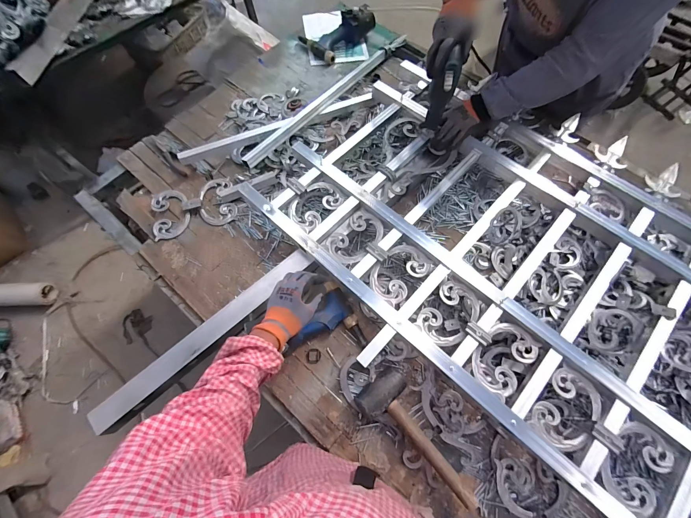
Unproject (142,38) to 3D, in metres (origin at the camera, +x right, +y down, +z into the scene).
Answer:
(-1.213, -1.320, 1.805)

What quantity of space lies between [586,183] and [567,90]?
0.761 feet

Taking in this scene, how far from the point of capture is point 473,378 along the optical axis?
1.926ft

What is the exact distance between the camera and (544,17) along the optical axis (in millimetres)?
702

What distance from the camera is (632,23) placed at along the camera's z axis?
0.612 m

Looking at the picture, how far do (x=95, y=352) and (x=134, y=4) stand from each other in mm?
1533

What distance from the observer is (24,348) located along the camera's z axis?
137.9 centimetres

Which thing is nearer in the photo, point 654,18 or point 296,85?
point 654,18

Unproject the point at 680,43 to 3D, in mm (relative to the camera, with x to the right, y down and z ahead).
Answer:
(1880, -1210, 1693)

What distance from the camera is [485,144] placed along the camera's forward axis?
811 mm

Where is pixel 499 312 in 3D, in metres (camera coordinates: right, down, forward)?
(0.323, 0.113, 0.635)

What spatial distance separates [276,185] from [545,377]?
31.10 inches

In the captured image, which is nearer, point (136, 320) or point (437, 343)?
point (437, 343)

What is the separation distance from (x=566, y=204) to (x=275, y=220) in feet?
2.318

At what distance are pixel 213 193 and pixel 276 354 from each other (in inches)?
22.97

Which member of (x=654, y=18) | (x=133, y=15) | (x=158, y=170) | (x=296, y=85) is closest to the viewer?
(x=654, y=18)

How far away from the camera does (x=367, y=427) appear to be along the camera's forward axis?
63.7 cm

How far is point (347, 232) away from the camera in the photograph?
746mm

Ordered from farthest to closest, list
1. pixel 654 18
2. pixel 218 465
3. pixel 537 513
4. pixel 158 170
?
pixel 158 170 → pixel 654 18 → pixel 537 513 → pixel 218 465

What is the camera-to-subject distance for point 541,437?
551mm

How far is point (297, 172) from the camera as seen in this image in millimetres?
883

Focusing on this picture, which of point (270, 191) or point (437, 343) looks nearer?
point (437, 343)

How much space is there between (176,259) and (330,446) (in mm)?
589
